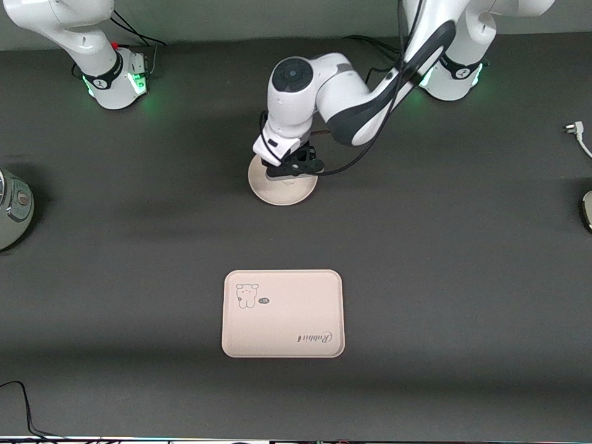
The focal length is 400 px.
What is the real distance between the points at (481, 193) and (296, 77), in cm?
71.9
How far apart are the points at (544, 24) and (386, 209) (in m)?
0.83
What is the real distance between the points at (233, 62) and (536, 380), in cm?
121.3
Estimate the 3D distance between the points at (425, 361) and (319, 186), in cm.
52.4
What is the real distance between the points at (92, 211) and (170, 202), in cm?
22.6
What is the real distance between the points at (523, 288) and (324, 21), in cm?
97.5
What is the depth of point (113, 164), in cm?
120.0
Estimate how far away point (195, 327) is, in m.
1.02
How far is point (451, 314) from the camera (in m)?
1.00
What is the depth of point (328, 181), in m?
1.15
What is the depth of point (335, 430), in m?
0.93
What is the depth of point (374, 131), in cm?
71.1
